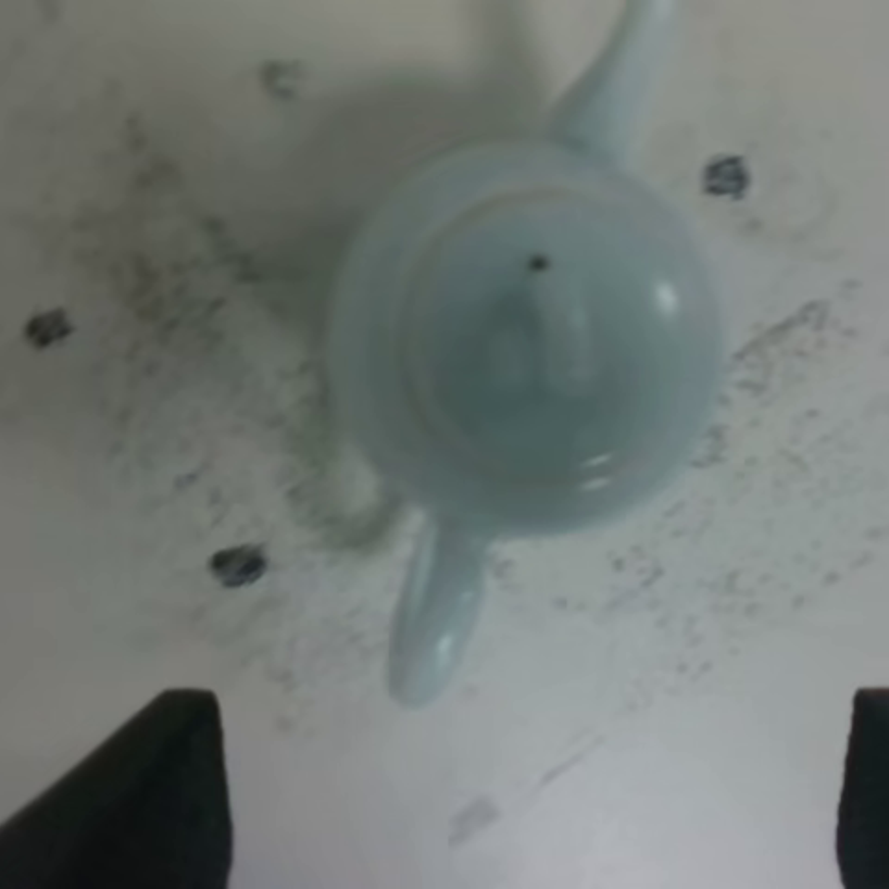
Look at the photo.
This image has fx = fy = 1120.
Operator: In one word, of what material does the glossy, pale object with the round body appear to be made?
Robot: Ceramic
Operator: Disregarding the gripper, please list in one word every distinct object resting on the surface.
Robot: Teapot
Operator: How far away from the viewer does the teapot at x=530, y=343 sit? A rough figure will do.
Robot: Around 181 mm.
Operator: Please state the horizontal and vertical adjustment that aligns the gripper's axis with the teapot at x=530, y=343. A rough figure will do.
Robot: 1 mm to the left and 22 mm up in the end effector's frame.
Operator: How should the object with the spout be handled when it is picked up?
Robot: It should be grasped gently and kept level, as it appears breakable.
